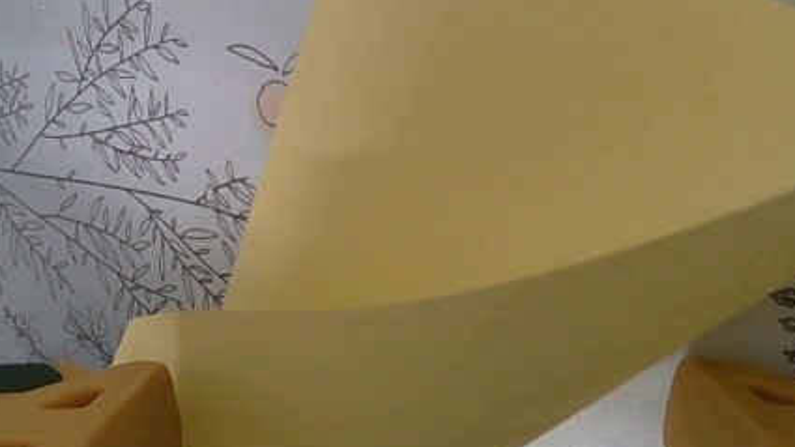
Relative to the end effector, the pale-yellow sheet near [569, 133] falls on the right.
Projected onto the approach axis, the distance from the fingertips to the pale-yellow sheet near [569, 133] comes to 0.014 meters.
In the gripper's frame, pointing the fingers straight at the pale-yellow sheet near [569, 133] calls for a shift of 0.018 meters to the right and 0.031 meters up.
